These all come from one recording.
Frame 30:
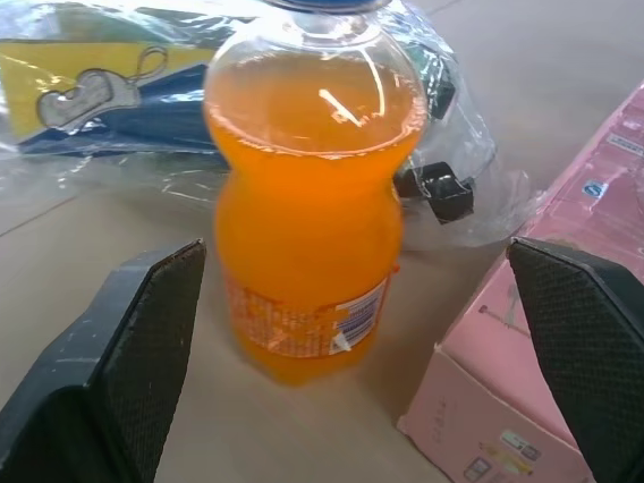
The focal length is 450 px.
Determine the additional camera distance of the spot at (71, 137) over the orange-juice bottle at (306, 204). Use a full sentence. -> From the camera, the spot at (71, 137) is more distant than the orange-juice bottle at (306, 204) by 0.091 m.
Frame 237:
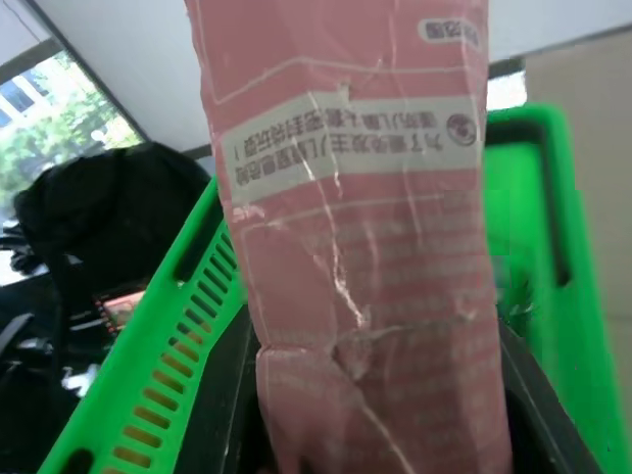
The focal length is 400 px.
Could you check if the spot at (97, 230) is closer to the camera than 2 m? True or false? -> true
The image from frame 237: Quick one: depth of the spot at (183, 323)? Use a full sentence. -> In camera coordinates, the spot at (183, 323) has a depth of 0.323 m.
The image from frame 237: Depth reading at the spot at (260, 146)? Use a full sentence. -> The spot at (260, 146) appears at a camera distance of 0.062 m.
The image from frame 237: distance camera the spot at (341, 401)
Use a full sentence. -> The spot at (341, 401) has a depth from the camera of 0.055 m.
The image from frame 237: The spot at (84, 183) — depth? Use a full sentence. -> Relative to the camera, the spot at (84, 183) sits at a depth of 0.791 m.
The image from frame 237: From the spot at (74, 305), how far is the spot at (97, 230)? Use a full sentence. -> The estimated distance from the spot at (97, 230) to the spot at (74, 305) is 0.172 m.
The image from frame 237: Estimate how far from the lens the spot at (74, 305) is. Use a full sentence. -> The photo places the spot at (74, 305) at a depth of 0.828 m.
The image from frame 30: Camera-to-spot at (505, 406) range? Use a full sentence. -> The z-distance from the camera to the spot at (505, 406) is 0.125 m.
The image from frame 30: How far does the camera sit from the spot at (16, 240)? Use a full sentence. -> The depth of the spot at (16, 240) is 0.218 m.
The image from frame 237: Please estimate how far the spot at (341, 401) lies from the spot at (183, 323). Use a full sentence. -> The distance from the spot at (341, 401) to the spot at (183, 323) is 0.294 m.
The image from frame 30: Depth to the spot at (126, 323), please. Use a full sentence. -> Along the camera's viewing axis, the spot at (126, 323) is 0.065 m out.
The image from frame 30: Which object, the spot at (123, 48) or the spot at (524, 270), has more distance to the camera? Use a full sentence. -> Comparing the spot at (123, 48) with the spot at (524, 270), the object at greater depth is the spot at (123, 48).
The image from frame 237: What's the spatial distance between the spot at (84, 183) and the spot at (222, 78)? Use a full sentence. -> The spot at (222, 78) lies at a distance from the spot at (84, 183) of about 0.857 m.
